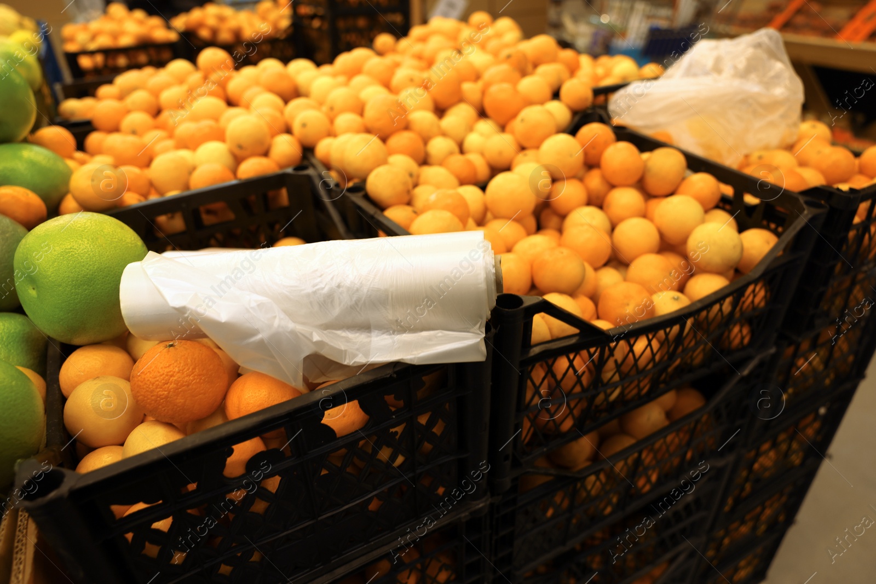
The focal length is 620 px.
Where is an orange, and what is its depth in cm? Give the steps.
Location: (179, 381)
Edge pixels: (131, 385), (227, 377)
Size in the image = √((227 - 131)² + (385 - 377)²) = 96 px
Real size ≈ 7.4 cm
Distance = focal length × real size / size in the image = 620 × 7.4 / 96 = 47.8 cm
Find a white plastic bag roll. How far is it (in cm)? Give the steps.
Location: (322, 302)
Edge pixels: (122, 305), (493, 299)
Size in the image = √((493 - 122)² + (305 - 299)²) = 371 px
Real size ≈ 28.2 cm
Distance = focal length × real size / size in the image = 620 × 28.2 / 371 = 47.1 cm
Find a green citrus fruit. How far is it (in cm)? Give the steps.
Location: (76, 275)
Edge pixels: (61, 340), (92, 214)
Size in the image = √((92 - 61)² + (340 - 214)²) = 130 px
Real size ≈ 11.3 cm
Distance = focal length × real size / size in the image = 620 × 11.3 / 130 = 53.9 cm
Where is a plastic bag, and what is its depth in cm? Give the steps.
Location: (719, 99)
Edge pixels: (611, 113), (801, 87)
Size in the image = √((801 - 611)² + (113 - 87)²) = 192 px
Real size ≈ 30.5 cm
Distance = focal length × real size / size in the image = 620 × 30.5 / 192 = 98.5 cm
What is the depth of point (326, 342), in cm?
47.1
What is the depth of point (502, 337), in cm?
49.5
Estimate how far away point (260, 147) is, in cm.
88.4
